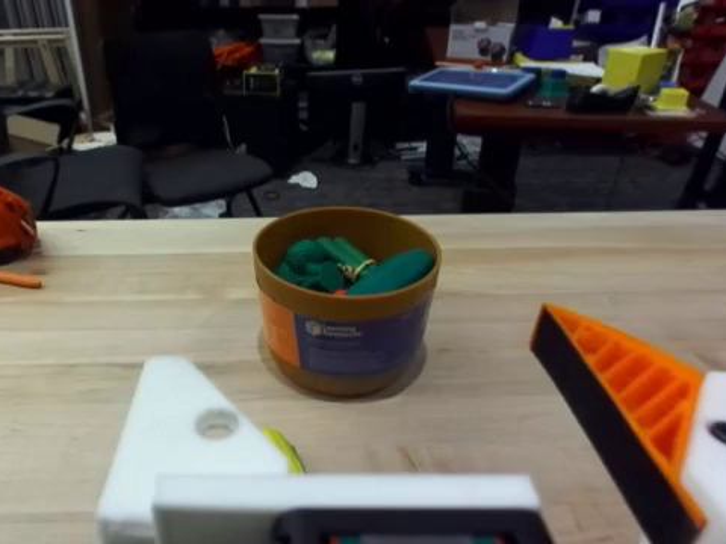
The span of the bucket near [342, 339] from edge to edge is 0.12 meters.
In this image, the depth of the bucket near [342, 339] is roughly 0.37 meters.
